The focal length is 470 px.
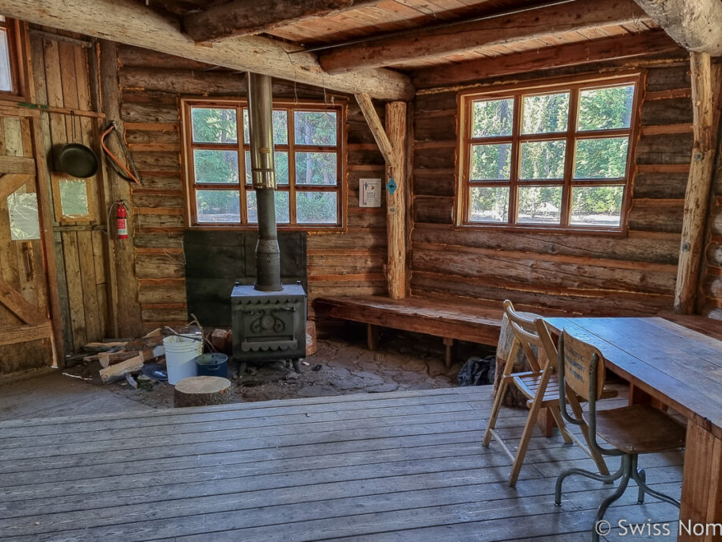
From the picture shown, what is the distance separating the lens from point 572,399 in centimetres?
232

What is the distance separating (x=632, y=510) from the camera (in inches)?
94.3

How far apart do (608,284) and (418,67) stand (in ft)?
11.3

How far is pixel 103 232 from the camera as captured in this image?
595 cm

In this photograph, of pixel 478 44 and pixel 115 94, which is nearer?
pixel 478 44

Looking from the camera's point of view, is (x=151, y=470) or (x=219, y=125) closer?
(x=151, y=470)

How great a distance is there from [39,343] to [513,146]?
5.96 meters

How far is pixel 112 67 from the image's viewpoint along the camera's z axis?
18.8 feet

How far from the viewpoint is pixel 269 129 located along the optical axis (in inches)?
199

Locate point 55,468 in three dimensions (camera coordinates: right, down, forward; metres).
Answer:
(-1.80, 1.16, 2.77)

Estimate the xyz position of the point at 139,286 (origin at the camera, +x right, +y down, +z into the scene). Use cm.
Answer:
(-294, 21, 622)

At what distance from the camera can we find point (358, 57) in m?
4.79

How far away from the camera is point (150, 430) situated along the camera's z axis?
10.5ft

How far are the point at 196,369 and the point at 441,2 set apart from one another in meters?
4.27

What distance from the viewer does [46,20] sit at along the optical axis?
3.30 meters

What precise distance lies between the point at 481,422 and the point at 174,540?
6.65ft

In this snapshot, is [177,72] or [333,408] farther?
[177,72]

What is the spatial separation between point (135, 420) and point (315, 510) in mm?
1644

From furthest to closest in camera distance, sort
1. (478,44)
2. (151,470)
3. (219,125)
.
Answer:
(219,125) → (478,44) → (151,470)

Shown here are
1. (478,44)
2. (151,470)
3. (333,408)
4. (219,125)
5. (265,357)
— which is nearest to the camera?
(151,470)

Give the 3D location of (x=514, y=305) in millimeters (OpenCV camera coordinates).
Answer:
(1883, 427, 5697)

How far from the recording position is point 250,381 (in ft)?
16.8

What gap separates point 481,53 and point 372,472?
14.9ft
